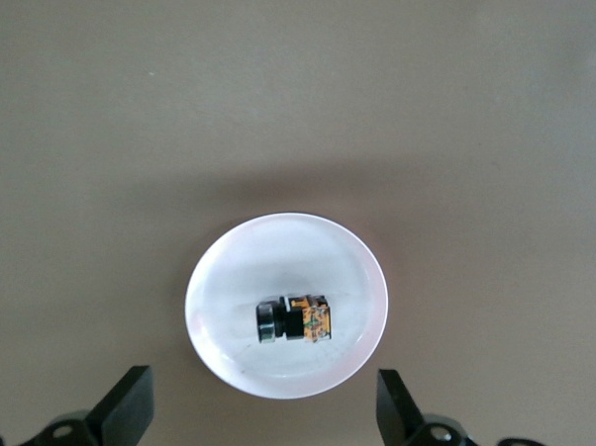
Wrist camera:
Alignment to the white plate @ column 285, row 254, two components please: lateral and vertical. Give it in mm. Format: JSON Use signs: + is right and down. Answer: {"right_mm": 5, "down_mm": -24}
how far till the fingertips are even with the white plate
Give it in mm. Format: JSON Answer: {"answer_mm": 191}
